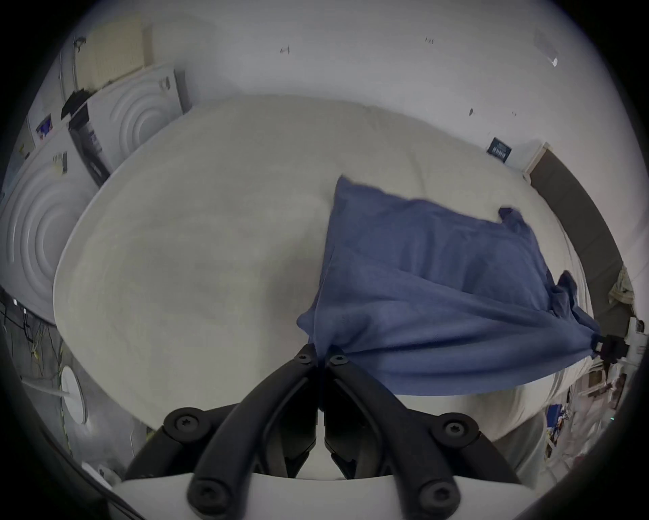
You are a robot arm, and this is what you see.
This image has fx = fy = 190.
Does the point at 266,213 lie farther from the camera than the point at 414,189?
No.
Could you figure out which of the point at 255,166 and the point at 295,332 is farther away? Tell me briefly.
The point at 255,166 is further away.
How far is the point at 448,138 from the point at 266,213 (cm)? Tell me briefly.
About 88.8 cm, straight-line.
Along the viewing direction, how far away is the point at 333,113 (cm)? Tell me briefly.
The depth is 54.9 cm.
Find the distance between the point at 203,388 and the camera. Use cm. Tell me briefly.
The depth is 15.2 cm.
How far from the camera would you say the point at 448,138 is (cm)? Tell me briefly.
Estimated at 64.0 cm.
